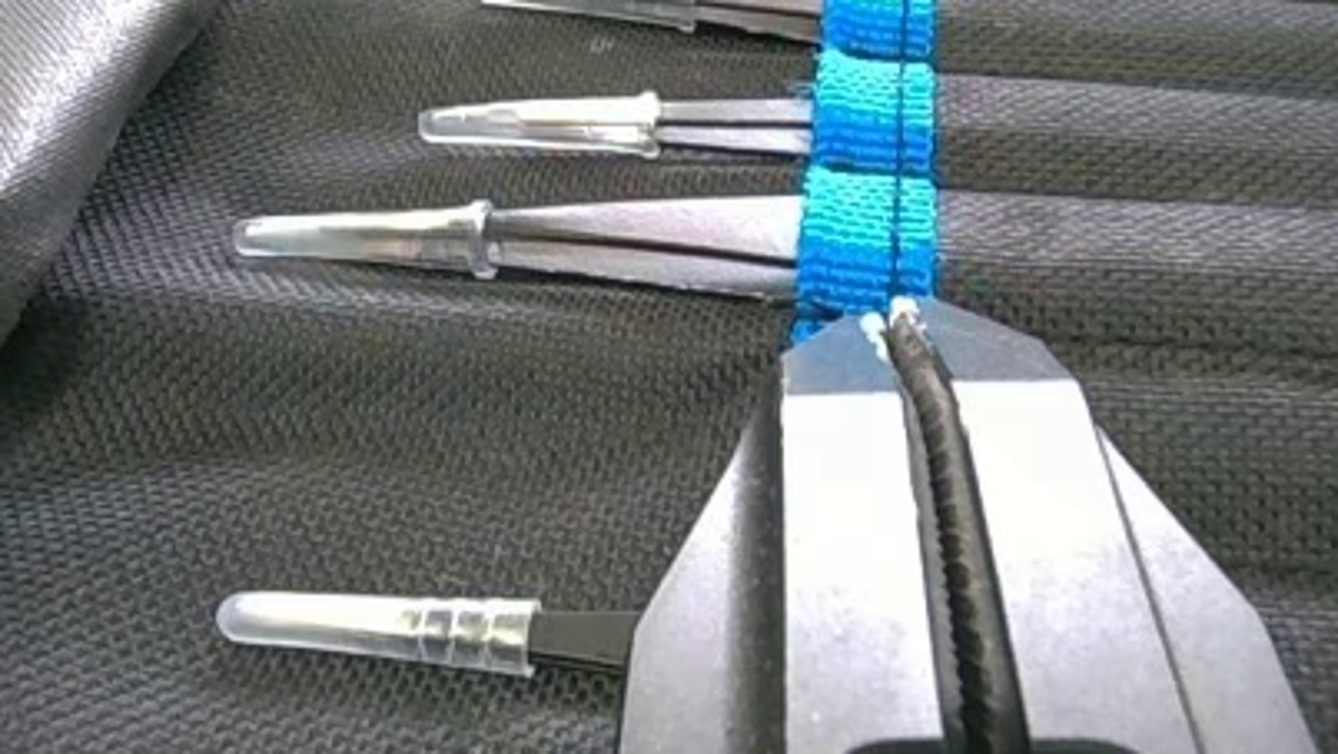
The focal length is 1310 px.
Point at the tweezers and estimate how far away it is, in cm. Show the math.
Pixel: (688, 244)
Edges: (237, 249), (795, 249)
Span in the image = 795 − 237 = 558 px
Actual span ≈ 5.3 cm
Depth = focal length × actual span / span in the image = 1310 × 5.3 / 558 = 12.4 cm
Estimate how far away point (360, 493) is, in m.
0.110
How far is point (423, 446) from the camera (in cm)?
11.3
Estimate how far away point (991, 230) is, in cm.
12.0
